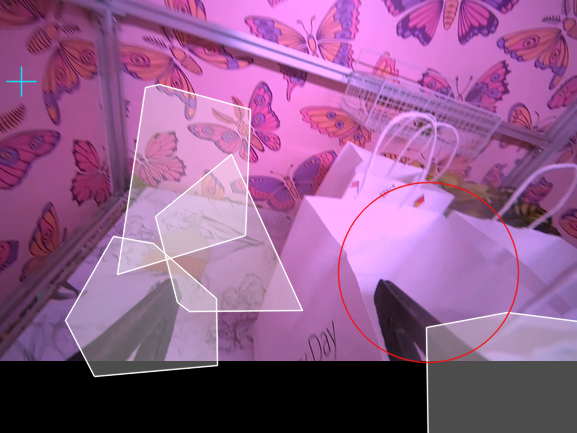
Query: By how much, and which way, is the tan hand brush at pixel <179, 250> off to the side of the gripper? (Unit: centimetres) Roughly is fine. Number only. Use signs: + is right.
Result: -21
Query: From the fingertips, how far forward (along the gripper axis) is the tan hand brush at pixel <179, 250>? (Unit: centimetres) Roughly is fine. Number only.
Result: 26
